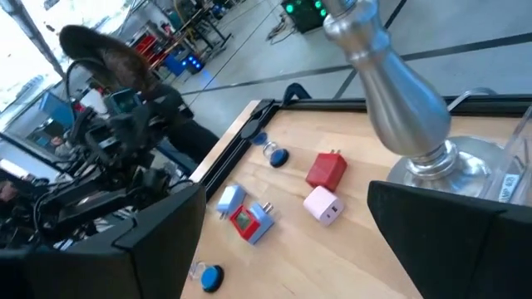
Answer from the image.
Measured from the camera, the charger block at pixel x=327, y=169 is 42 cm away.
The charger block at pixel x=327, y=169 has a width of 5 cm.
